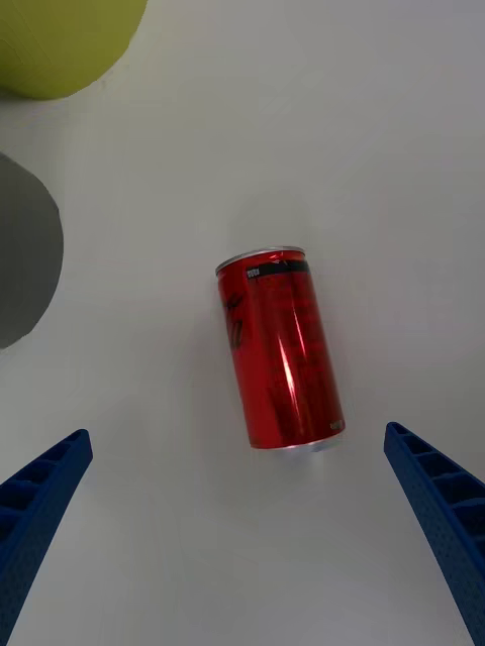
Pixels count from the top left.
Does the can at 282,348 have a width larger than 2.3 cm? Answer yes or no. Yes.
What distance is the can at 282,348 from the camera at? I'd say 7.8 in.
